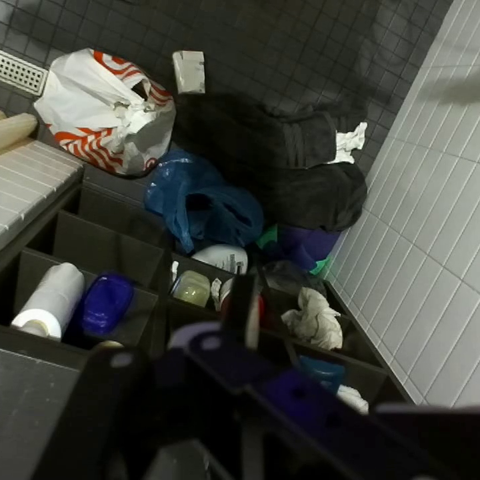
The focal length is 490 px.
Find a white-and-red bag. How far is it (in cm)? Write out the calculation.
Pixel: (109, 124)
Endpoints: (45, 85), (169, 138)
Apparent size = √((169 - 45)² + (138 - 85)²) = 135 px
True size ≈ 34.6 cm
Depth = focal length · true size / apparent size = 490 · 34.6 / 135 = 125.6 cm
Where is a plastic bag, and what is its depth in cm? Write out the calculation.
Pixel: (210, 211)
Endpoints: (153, 173), (246, 243)
Apparent size = √((246 - 153)² + (243 - 173)²) = 116 px
True size ≈ 32.7 cm
Depth = focal length · true size / apparent size = 490 · 32.7 / 116 = 138.1 cm
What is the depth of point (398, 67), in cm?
158.3
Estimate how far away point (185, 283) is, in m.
1.099
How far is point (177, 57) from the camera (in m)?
1.385
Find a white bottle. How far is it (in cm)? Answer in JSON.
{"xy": [41, 321], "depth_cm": 66.2}
